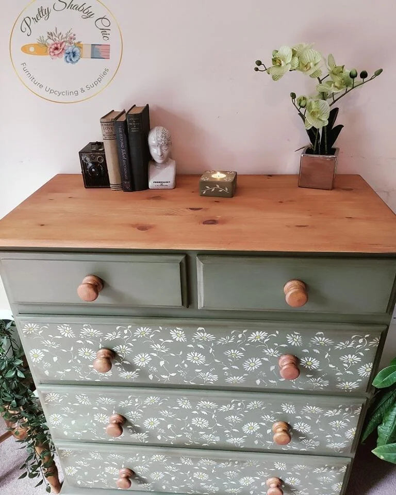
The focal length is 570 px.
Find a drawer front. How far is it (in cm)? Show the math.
Position in the image: (201, 352)
Opposite edges: (23, 347), (374, 357)
Apparent size = √((374 - 23)² + (357 - 347)²) = 351 px
True size ≈ 82.5 cm
Distance = focal length × true size / apparent size = 570 × 82.5 / 351 = 134.0 cm
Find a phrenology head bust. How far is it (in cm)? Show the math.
Position in the image: (160, 144)
Opposite edges: (158, 125), (161, 163)
Apparent size = √((161 - 158)² + (163 - 125)²) = 38 px
True size ≈ 9.5 cm
Distance = focal length × true size / apparent size = 570 × 9.5 / 38 = 142.5 cm
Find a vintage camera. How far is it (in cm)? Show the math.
Position in the image: (94, 165)
Opposite edges: (91, 143), (97, 186)
Apparent size = √((97 - 91)² + (186 - 143)²) = 43 px
True size ≈ 11.5 cm
Distance = focal length × true size / apparent size = 570 × 11.5 / 43 = 152.4 cm
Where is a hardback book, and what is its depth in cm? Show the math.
Position in the image: (138, 145)
Opposite edges: (137, 106), (141, 190)
Apparent size = √((141 - 137)² + (190 - 106)²) = 84 px
True size ≈ 20.8 cm
Distance = focal length × true size / apparent size = 570 × 20.8 / 84 = 141.1 cm
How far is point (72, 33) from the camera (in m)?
1.455
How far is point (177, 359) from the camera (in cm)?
135.9
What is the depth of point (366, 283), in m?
1.222
